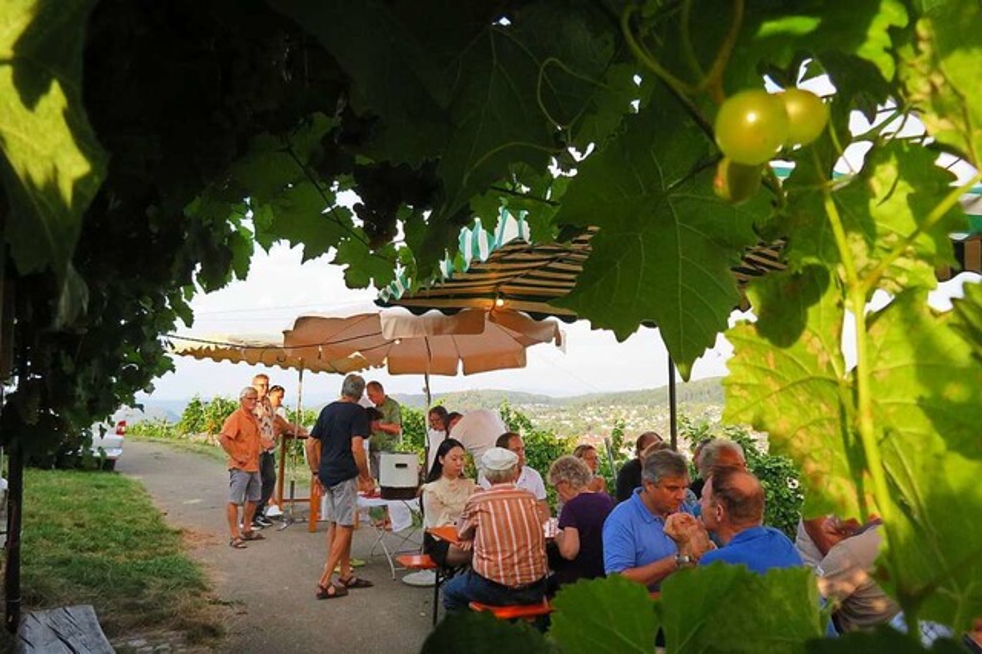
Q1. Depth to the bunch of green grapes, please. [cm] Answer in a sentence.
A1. Relative to the camera, the bunch of green grapes sits at a depth of 31.5 cm.

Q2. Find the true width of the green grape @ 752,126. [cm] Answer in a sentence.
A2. Edge to edge, the green grape @ 752,126 spans 1.8 cm.

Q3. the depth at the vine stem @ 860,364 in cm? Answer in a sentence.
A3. The camera is separated from the vine stem @ 860,364 by 32.2 cm.

